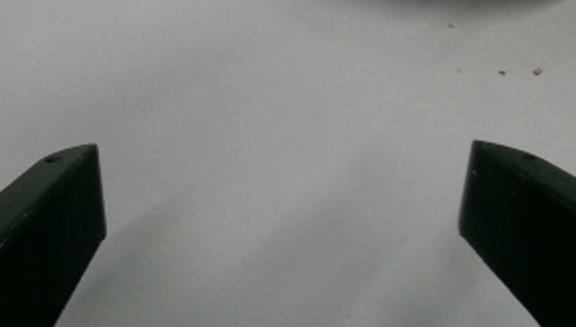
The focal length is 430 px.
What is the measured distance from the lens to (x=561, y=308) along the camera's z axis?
0.08 meters

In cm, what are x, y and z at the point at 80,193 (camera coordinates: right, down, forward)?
(-4.0, 0.6, 7.9)

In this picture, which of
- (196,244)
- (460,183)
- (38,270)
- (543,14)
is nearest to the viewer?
(38,270)

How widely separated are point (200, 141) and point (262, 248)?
3.8 centimetres

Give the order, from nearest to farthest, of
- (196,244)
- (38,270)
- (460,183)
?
(38,270)
(196,244)
(460,183)

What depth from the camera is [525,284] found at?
0.279 feet

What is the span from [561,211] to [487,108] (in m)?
0.09

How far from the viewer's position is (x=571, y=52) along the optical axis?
0.18 metres

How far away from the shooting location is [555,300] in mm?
79

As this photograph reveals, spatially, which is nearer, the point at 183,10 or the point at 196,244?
the point at 196,244

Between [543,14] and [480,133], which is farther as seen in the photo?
[543,14]

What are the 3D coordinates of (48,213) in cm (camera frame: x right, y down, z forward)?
(-4.0, 0.8, 6.7)

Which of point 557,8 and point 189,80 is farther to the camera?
point 557,8

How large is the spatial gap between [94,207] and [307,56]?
0.319 feet

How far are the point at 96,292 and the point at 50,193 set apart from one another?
0.05 m

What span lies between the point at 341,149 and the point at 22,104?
0.341 ft

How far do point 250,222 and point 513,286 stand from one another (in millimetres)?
65

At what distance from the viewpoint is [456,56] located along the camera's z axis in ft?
0.55

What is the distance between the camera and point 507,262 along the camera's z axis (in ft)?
0.29

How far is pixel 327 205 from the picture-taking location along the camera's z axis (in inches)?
5.15

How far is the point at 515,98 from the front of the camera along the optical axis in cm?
16.2

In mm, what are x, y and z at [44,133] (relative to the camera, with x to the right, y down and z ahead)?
(-76, -9, 125)

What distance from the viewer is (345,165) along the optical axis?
13.8cm
